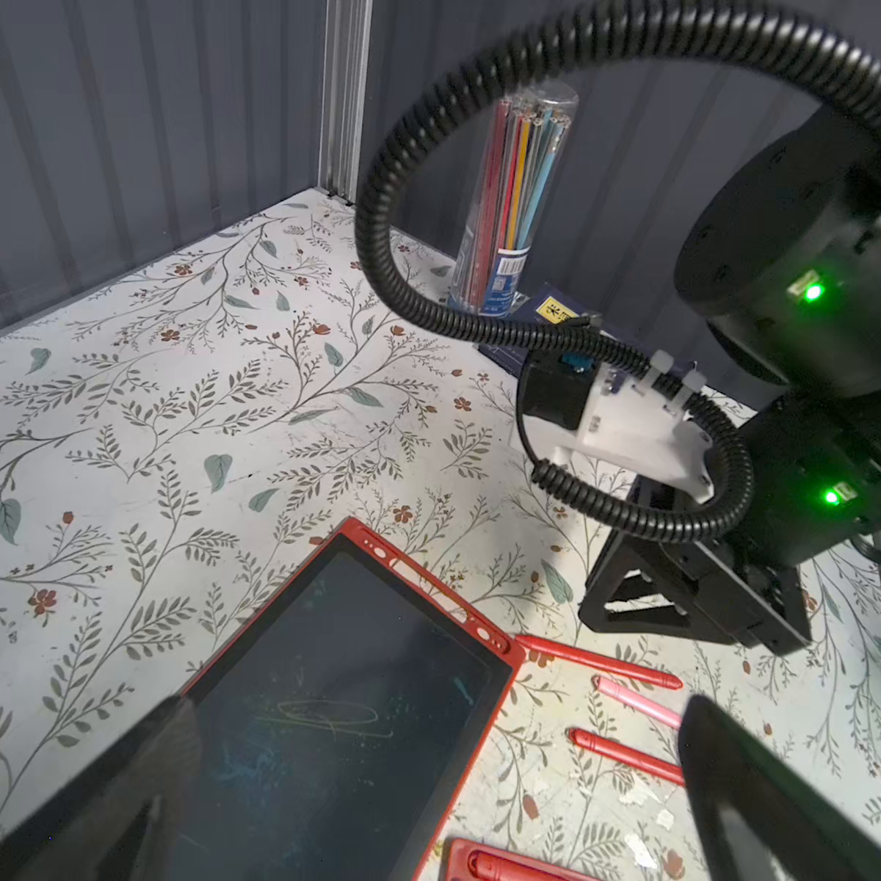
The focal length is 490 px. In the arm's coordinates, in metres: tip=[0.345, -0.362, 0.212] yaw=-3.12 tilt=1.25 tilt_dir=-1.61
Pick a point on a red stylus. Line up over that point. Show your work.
Red stylus: at (598, 662)
Going straight down, the gripper lands at: (359, 856)
Error right in the image ≈ 0.143 m
Error up in the image ≈ 0.096 m
Image right, in the arm's axes = (cos(yaw), sin(yaw)) = (cos(-3.12), sin(-3.12)) = (-1.000, -0.022)
Image up, in the arm's axes = (-sin(yaw), cos(yaw)) = (0.022, -1.000)
Move = error right × image right + error up × image up = 0.143 × (-1.000, -0.022) + 0.096 × (0.022, -1.000) = (-0.141, -0.099) m
New position = tip + move = (0.345, -0.362) + (-0.141, -0.099) = (0.204, -0.461) m
Distance to move = √((-0.141)² + (-0.099)²) = 0.172 m
Lined up before the move (within 0.02 m)? 0.172 ≥ 0.02, so no
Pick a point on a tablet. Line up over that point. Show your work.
Tablet: at (349, 699)
Going straight down, the gripper lands at: (359, 856)
Error right in the image ≈ -0.013 m
Error up in the image ≈ 0.063 m
Image right, in the arm's axes = (cos(yaw), sin(yaw)) = (cos(-3.12), sin(-3.12)) = (-1.000, -0.022)
Image up, in the arm's axes = (-sin(yaw), cos(yaw)) = (0.022, -1.000)
Move = error right × image right + error up × image up = -0.013 × (-1.000, -0.022) + 0.063 × (0.022, -1.000) = (0.014, -0.063) m
New position = tip + move = (0.345, -0.362) + (0.014, -0.063) = (0.359, -0.425) m
Distance to move = √(0.014² + (-0.063)²) = 0.065 m
Lined up before the move (within 0.02 m)? 0.065 ≥ 0.02, so no
